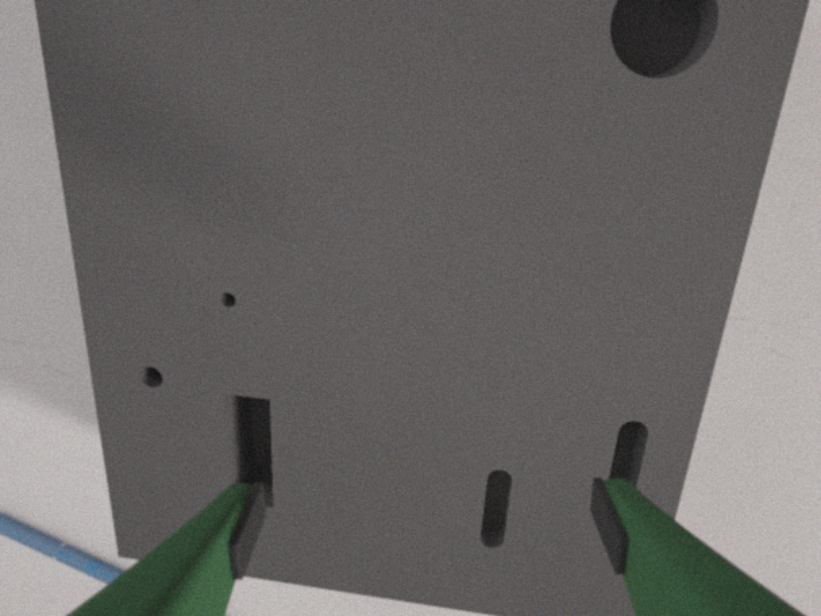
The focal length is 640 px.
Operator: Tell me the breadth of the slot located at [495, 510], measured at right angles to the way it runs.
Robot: about 0.3 inches
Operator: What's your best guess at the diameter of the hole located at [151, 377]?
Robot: about 0.3 inches
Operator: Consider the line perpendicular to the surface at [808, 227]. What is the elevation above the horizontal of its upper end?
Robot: about 90 deg
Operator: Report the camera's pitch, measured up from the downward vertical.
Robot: about 24 deg
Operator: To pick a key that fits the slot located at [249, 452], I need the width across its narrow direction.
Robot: about 0.5 inches
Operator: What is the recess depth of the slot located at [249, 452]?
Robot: about 0.7 inches
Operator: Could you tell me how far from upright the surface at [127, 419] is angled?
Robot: about 90 deg
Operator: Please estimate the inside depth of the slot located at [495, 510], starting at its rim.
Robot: about 0.3 inches
